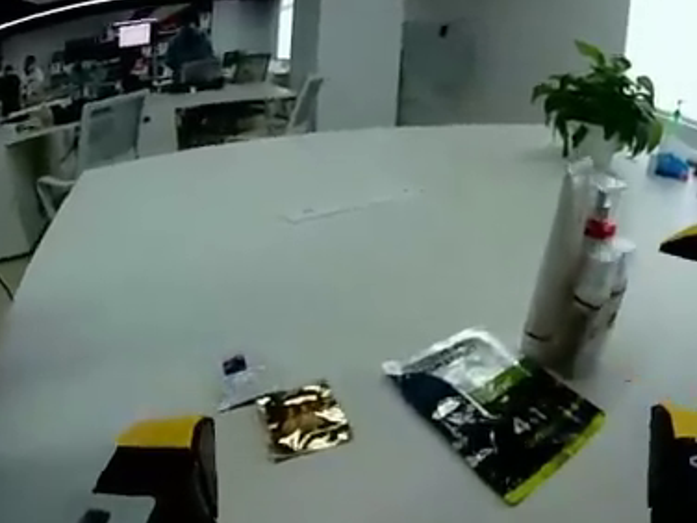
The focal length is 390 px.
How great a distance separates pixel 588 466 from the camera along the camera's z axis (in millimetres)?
220

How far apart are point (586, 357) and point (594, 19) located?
107.65 inches

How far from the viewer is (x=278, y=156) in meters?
0.909

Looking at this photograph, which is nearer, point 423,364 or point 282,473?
point 282,473

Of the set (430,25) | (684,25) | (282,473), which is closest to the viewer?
(282,473)

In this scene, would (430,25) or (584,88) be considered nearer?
(584,88)

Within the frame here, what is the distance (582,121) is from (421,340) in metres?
0.877

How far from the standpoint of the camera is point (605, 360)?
1.023 ft

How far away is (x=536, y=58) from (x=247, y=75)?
2.649 metres

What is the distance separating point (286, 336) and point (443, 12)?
3.740 meters

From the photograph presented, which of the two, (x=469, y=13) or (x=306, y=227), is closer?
(x=306, y=227)

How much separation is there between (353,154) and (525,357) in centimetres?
70.4

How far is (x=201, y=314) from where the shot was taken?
39.8cm

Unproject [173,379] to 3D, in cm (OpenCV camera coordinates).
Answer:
(-16.1, 10.5, 31.8)

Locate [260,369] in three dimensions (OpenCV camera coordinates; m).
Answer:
(-0.080, 0.095, 0.333)

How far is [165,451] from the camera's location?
0.277 feet

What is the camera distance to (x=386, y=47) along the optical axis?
2893 millimetres

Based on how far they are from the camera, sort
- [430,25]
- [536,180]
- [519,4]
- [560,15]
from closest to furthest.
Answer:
[536,180] < [560,15] < [519,4] < [430,25]

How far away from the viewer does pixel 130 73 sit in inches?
142.60

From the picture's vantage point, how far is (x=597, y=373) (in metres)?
0.299

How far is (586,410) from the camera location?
262mm

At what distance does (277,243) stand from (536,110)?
273.2 centimetres

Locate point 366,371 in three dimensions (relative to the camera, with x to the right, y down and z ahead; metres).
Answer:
(0.013, 0.095, 0.330)
